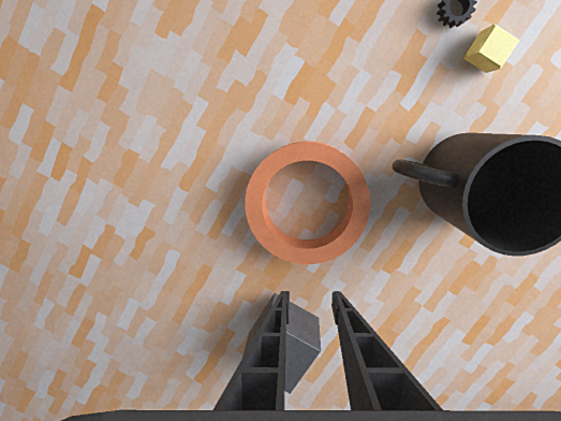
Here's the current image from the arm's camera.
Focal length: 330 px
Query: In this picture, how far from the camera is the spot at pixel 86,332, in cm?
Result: Around 35.1 cm.
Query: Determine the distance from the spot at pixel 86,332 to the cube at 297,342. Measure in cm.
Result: Around 22.5 cm.
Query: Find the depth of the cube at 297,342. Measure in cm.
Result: Around 27.8 cm.
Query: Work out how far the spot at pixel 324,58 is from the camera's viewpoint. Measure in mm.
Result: Around 269 mm.
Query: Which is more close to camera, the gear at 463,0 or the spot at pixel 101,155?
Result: The gear at 463,0.
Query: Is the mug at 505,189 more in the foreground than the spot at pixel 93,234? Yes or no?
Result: Yes.
